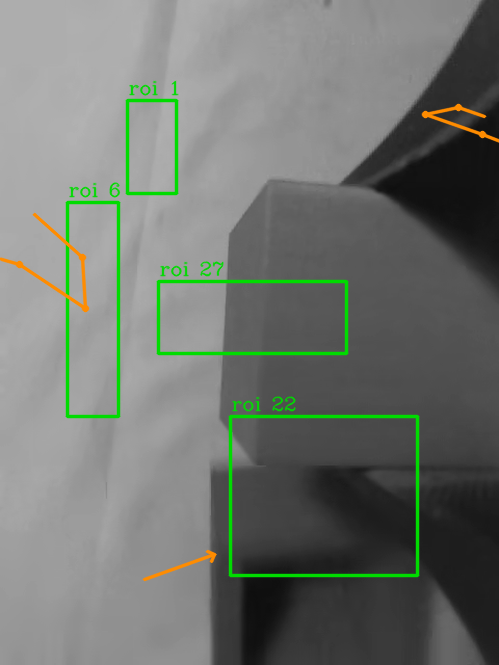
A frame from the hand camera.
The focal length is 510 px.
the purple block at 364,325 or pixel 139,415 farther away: pixel 139,415
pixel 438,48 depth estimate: 25.0 centimeters
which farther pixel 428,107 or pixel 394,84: pixel 394,84
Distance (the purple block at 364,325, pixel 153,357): 17.5 centimeters
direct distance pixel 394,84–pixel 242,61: 7.6 centimeters
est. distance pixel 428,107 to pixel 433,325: 3.9 centimeters
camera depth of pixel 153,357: 25.8 centimeters
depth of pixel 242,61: 24.3 centimeters
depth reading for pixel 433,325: 9.7 centimeters
